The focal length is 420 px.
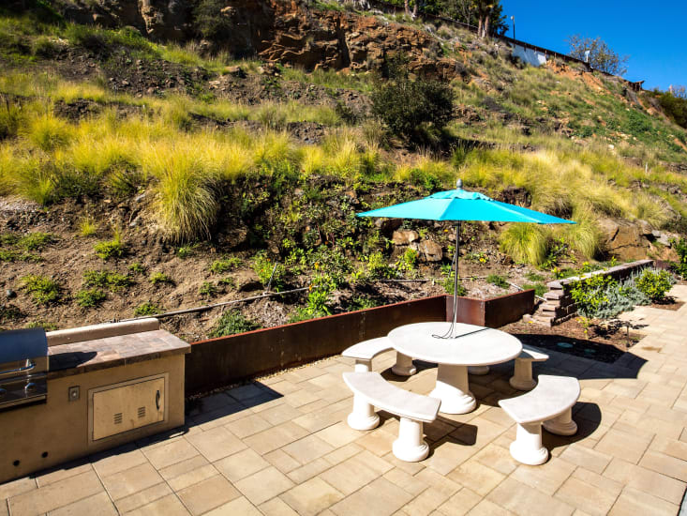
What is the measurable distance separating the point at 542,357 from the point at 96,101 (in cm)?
1008

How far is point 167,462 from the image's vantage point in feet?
9.24

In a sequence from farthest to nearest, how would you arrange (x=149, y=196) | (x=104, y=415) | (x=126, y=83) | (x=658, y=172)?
1. (x=658, y=172)
2. (x=126, y=83)
3. (x=149, y=196)
4. (x=104, y=415)

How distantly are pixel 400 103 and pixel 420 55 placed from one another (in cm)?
1268

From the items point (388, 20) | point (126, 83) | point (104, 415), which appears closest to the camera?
point (104, 415)

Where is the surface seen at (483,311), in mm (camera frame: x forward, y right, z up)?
(5593, 1921, -736)

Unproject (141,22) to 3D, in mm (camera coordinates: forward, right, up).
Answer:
(16245, -7452, 8729)

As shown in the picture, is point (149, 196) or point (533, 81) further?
point (533, 81)

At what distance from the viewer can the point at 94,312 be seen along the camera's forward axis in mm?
4436

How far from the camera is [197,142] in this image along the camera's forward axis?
7636 millimetres

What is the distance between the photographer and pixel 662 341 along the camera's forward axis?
207 inches

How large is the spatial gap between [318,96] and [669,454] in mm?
14563

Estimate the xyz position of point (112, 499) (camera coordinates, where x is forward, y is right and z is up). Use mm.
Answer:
(2461, -1284, -1350)

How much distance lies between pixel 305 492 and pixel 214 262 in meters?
3.76

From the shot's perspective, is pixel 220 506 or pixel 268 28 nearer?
pixel 220 506

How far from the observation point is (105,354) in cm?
298

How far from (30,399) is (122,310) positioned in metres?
2.06

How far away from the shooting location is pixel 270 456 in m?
2.87

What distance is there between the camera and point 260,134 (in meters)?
9.55

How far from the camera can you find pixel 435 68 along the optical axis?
2220 cm

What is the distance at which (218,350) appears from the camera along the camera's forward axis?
3.91 m

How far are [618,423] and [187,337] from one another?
400cm

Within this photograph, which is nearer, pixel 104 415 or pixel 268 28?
pixel 104 415
